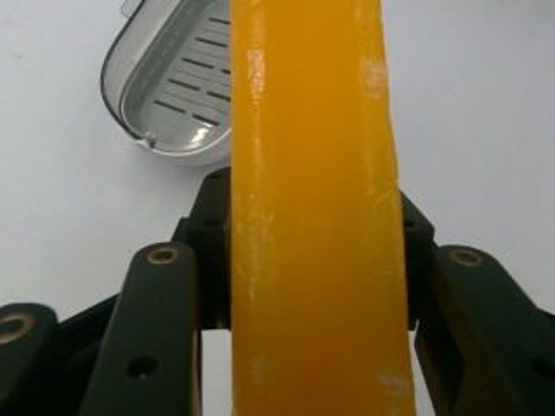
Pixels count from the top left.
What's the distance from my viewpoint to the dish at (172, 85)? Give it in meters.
roughly 0.227 meters
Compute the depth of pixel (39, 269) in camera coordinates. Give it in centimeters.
roughly 23.3 centimeters
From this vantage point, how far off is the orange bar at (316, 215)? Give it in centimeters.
roughly 7.4 centimeters
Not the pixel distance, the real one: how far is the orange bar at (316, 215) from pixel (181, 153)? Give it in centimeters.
roughly 14.6 centimeters
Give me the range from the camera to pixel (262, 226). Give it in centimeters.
roughly 7.3 centimeters
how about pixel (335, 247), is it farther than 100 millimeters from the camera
no
